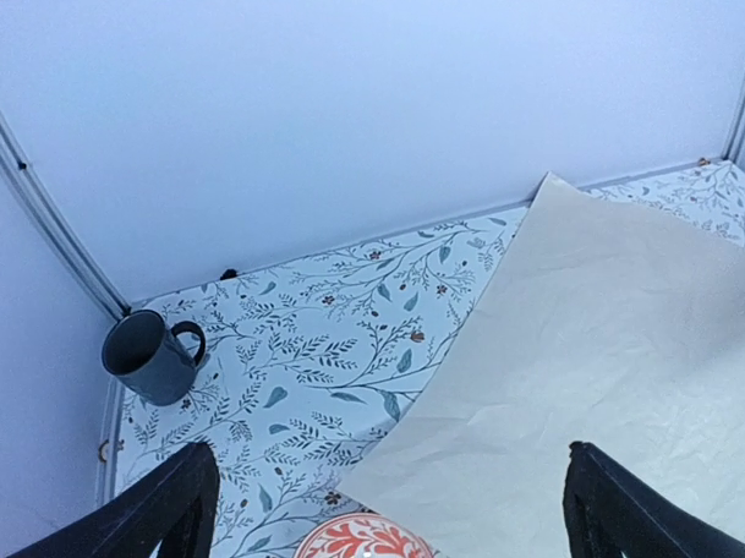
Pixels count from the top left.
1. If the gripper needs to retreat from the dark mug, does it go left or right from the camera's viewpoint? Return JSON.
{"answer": "right"}
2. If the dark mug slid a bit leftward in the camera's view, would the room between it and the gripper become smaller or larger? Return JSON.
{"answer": "larger"}
